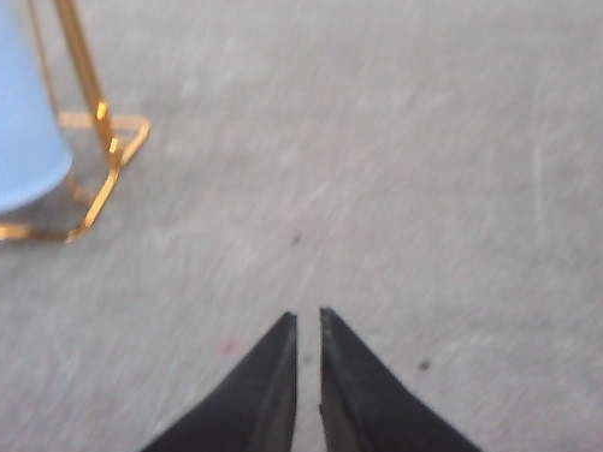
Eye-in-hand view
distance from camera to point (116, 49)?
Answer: approx. 20.5 inches
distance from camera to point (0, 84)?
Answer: approx. 10.0 inches
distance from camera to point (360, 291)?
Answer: approx. 11.1 inches
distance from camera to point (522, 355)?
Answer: approx. 9.9 inches
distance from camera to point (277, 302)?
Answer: approx. 10.9 inches
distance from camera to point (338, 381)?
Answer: approx. 3.7 inches
